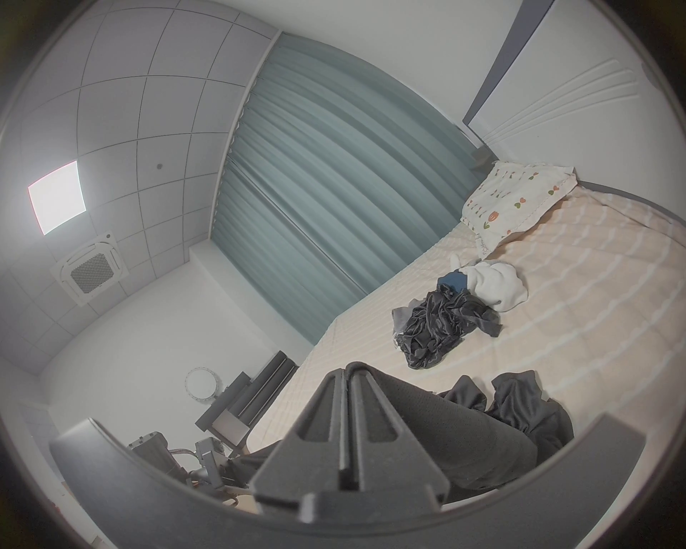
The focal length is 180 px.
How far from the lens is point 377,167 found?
1.419m

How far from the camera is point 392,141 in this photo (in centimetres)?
126.5

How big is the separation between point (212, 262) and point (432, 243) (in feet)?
10.929

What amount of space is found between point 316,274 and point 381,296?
3.784ft

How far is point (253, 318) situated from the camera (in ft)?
9.163

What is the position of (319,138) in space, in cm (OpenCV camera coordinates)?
(-20.9, -125.7, 147.4)

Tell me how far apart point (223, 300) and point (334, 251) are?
2284 mm

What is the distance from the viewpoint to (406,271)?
131.1 centimetres

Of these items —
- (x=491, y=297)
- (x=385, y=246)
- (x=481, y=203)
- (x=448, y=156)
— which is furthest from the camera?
(x=385, y=246)

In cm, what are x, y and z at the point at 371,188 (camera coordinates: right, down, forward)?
(26.0, -75.5, 153.1)

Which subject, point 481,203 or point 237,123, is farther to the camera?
point 237,123

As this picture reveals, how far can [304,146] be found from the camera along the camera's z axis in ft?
5.128

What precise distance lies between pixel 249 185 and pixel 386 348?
7.832 feet

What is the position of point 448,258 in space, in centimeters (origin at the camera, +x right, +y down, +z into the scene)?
(53.6, -8.0, 85.8)

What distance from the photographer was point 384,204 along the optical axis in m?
1.549

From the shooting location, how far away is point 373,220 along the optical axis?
1.667 meters

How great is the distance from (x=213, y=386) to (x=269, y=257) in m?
2.140

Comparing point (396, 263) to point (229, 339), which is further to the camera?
point (229, 339)

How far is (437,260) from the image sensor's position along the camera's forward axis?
0.963 meters

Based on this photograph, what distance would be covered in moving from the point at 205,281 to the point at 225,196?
158.7 centimetres

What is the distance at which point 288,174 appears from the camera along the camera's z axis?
1.783 metres

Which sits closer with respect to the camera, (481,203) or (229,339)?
(481,203)

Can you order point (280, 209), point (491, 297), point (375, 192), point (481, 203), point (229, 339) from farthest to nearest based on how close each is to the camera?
point (229, 339)
point (280, 209)
point (375, 192)
point (481, 203)
point (491, 297)
